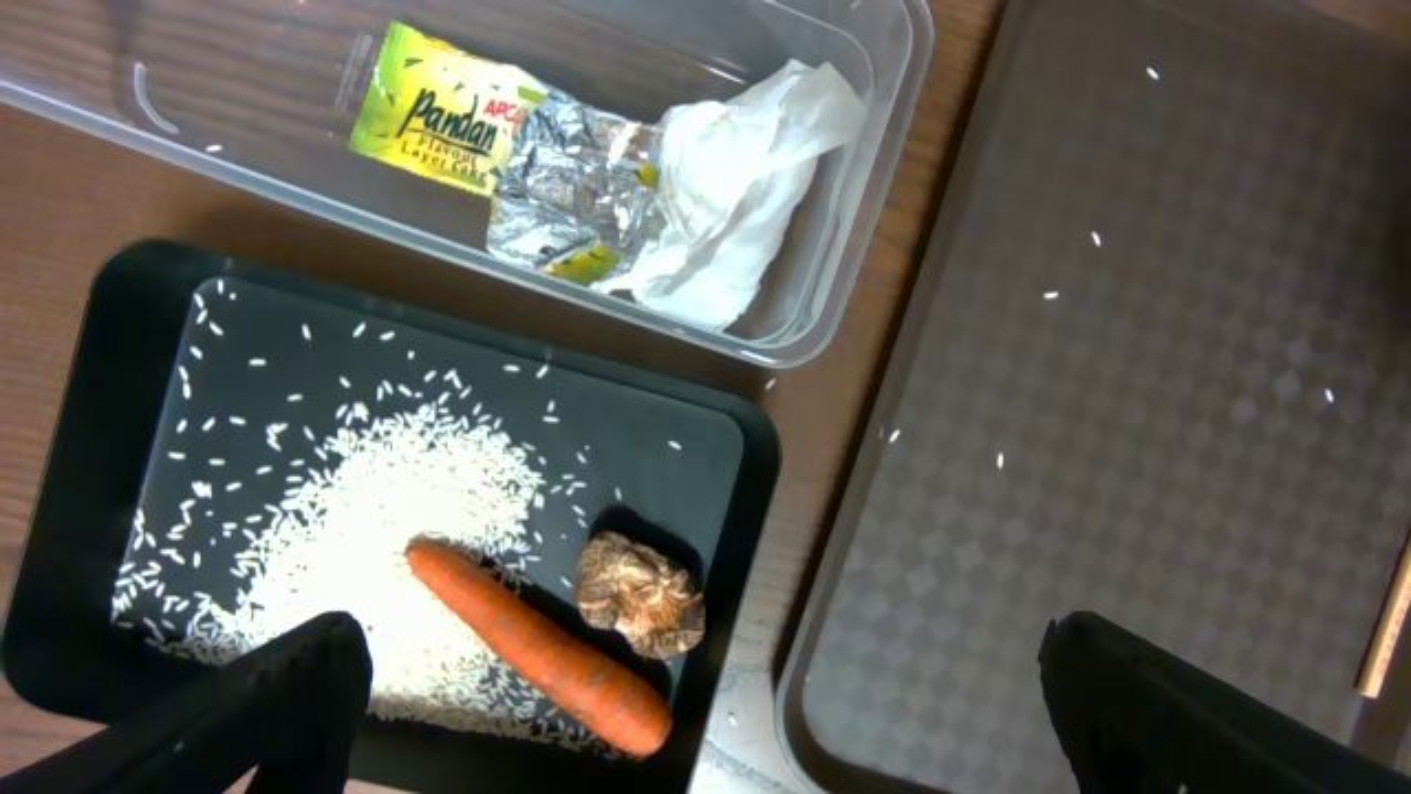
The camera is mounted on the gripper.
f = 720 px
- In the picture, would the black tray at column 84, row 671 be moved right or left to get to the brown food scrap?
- right
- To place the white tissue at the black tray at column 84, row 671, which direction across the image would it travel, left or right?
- left
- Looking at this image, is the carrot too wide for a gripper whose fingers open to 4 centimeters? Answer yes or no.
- no
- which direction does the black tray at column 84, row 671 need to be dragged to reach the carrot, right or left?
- right
